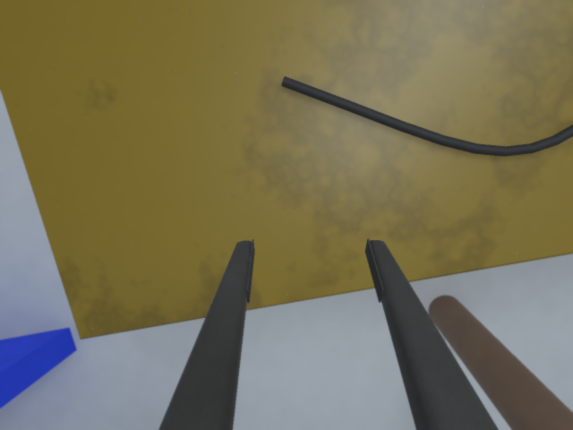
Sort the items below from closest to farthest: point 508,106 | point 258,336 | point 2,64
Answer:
point 508,106
point 2,64
point 258,336

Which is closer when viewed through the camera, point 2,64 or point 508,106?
point 508,106

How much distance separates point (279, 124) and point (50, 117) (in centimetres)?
15.9

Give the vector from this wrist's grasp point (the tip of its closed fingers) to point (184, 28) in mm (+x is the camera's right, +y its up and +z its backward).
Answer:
(-75, 132, -67)

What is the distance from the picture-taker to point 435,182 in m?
0.212

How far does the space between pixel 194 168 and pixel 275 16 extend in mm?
109

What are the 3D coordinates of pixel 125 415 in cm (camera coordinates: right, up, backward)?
(-52.3, -65.1, -108.3)

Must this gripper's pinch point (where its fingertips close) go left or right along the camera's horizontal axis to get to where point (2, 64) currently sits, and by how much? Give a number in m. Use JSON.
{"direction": "left", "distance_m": 0.204}

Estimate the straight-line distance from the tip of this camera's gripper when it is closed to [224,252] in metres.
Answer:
0.103

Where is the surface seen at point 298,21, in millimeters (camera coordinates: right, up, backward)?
(7, 119, -205)

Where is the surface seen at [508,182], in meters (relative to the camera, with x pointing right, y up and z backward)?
(0.138, 0.020, -0.207)

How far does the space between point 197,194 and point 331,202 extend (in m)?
0.091

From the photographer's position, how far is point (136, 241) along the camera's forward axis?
23.7 cm

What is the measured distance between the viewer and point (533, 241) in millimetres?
211

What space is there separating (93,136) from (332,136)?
163mm

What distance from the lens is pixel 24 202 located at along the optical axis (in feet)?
3.301

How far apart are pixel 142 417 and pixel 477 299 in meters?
1.090

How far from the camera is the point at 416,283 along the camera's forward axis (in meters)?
0.927

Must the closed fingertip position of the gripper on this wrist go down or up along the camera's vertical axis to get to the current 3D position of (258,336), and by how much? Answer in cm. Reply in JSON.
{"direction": "down", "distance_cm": 35.0}

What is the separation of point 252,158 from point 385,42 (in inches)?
4.24

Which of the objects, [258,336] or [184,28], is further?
[258,336]

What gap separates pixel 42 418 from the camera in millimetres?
1117

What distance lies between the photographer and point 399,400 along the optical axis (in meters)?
0.984

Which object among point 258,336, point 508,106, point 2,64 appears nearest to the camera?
point 508,106

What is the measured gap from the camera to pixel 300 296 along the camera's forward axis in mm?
231

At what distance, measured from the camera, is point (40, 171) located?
9.31 inches
